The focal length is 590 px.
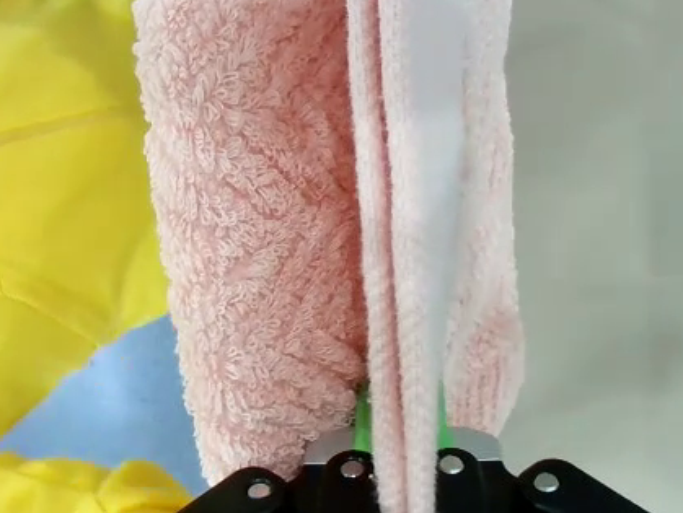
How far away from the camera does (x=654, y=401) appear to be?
0.454 m

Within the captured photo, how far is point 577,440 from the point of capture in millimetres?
488

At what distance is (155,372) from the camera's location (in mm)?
1870

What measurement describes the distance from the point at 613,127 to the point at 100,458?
2.235m

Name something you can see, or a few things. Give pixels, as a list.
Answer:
- towel [263, 162]

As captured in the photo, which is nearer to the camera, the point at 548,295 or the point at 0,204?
the point at 0,204

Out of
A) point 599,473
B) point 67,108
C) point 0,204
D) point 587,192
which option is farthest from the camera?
point 599,473

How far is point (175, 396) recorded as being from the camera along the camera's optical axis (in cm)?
185.9

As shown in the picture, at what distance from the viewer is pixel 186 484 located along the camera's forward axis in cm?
193.1

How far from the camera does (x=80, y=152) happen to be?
16.30 inches

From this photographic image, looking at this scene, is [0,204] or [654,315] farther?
[654,315]

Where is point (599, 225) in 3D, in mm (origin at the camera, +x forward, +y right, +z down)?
(442, 205, -24)

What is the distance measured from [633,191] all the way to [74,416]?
7.321ft

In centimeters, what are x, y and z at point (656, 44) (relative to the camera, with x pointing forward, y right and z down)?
(39.2, 24.1, -16.5)

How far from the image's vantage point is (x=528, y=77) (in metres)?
0.438

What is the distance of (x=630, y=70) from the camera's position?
0.405 m

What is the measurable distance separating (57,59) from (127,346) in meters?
1.650

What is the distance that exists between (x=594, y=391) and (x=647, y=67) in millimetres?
278
